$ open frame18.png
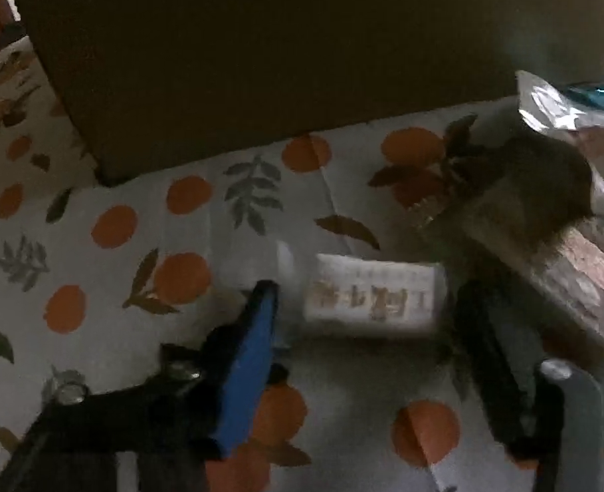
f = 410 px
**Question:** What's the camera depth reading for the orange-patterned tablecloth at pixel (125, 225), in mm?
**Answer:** 157

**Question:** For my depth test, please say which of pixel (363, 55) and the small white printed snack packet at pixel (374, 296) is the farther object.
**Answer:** pixel (363, 55)

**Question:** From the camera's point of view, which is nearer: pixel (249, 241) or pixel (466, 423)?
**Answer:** pixel (466, 423)

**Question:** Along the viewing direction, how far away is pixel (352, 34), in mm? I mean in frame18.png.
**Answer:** 131

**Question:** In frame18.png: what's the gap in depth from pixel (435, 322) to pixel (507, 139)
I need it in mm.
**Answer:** 51

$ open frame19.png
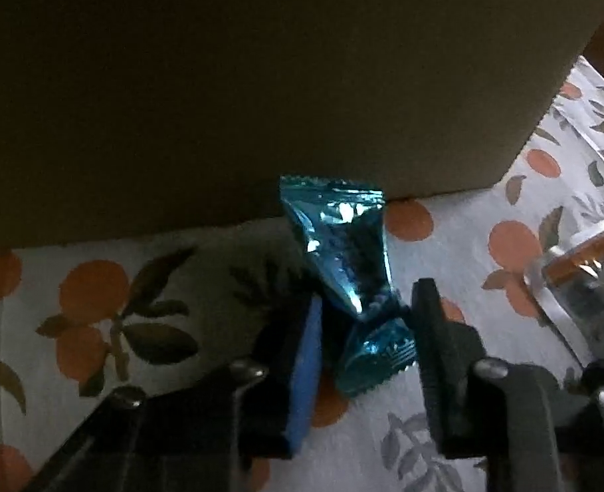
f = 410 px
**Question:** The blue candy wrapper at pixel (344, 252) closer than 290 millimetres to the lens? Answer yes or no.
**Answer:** yes

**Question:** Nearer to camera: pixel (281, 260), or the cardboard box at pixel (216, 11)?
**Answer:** cardboard box at pixel (216, 11)

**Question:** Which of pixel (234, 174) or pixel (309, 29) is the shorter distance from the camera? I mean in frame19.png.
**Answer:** pixel (309, 29)

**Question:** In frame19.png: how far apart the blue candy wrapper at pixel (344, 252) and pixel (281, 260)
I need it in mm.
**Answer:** 31

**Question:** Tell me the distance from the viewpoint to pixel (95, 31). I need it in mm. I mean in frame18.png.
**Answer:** 107

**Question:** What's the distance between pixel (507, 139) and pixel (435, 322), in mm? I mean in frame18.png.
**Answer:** 101

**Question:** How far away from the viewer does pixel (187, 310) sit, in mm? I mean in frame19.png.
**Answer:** 131

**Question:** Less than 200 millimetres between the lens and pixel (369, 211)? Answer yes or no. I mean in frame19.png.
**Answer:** yes

